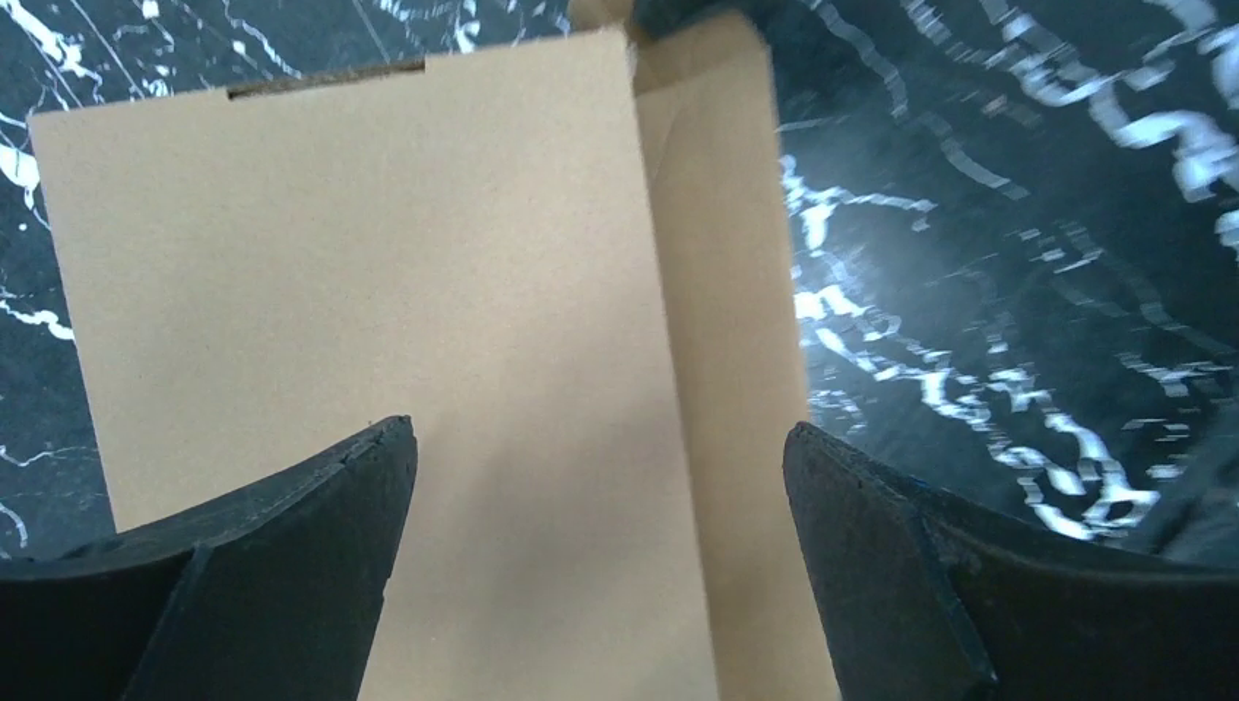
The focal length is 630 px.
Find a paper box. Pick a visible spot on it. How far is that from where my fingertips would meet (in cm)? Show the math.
Where the fingertips would meet: at (597, 431), depth ~ 14.9 cm
Paper box: at (367, 244), depth ~ 19.0 cm
Ahead = object depth - fingertip depth = 19.0 - 14.9 = 4.1 cm
Right of the fingertips ~ -7.0 cm
Down from the fingertips ~ -5.1 cm
Distance = sqrt(ahead**2 + right**2 + down**2) = sqrt(4.1**2 + (-7.0)**2 + (-5.1)**2) = 9.6 cm
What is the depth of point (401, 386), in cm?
19.3
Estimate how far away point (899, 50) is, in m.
0.252
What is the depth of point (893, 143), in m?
0.255
